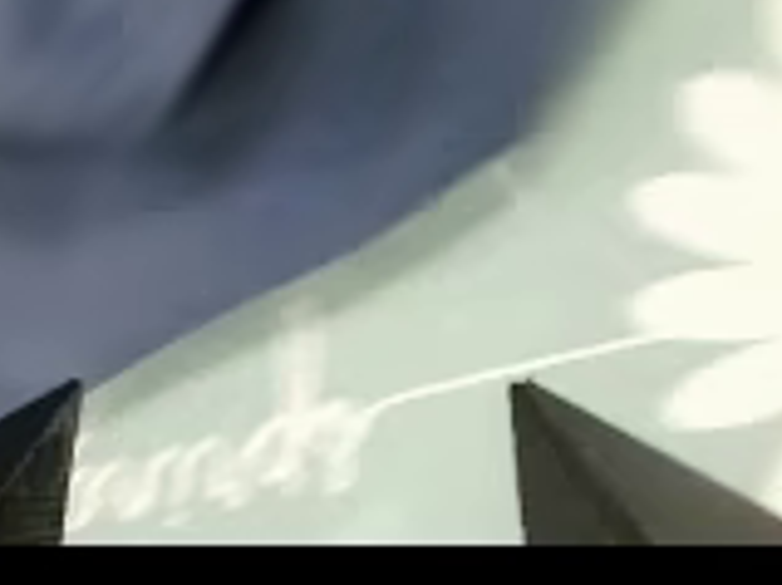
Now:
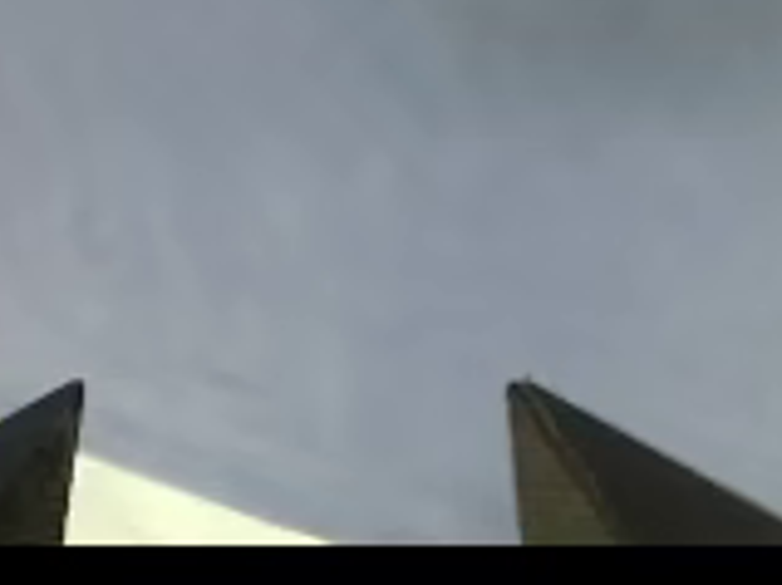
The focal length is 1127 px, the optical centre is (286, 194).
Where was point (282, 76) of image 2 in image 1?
[8, 322]
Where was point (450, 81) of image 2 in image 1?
[132, 300]
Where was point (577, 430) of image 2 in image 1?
on the gripper
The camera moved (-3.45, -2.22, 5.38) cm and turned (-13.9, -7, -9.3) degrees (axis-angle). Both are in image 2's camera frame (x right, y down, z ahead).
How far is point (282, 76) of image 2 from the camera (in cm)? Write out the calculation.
In image 1: (8, 322)
Lens distortion: small
Without the rotation = (8, 322) rotated by (13.9, 7, 9.3) degrees = (155, 13)
Shift in x = 155 - 282 = -127 px
Pixels from centre = 155 - 286 = -131 px
Depth = (focal length * move right - pixels from centre * move ahead) / shift = (1127 * (-3.45) - (-131) * 5.38) / (-127) = (-3888.15 - (-704.78)) / (-127) = -3183.37 / (-127) = 25.1 cm
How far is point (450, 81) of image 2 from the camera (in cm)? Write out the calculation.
In image 1: (132, 300)
Lens distortion: small
Without the rotation = (132, 300) rotated by (13.9, 7, 9.3) degrees = (277, 11)
Shift in x = 277 - 450 = -173 px
Pixels from centre = 277 - 286 = -9 px
Depth = (focal length * move right - pixels from centre * move ahead) / shift = (1127 * (-3.45) - (-9) * 5.38) / (-173) = (-3888.15 - (-48.42)) / (-173) = -3839.73 / (-173) = 22.2 cm
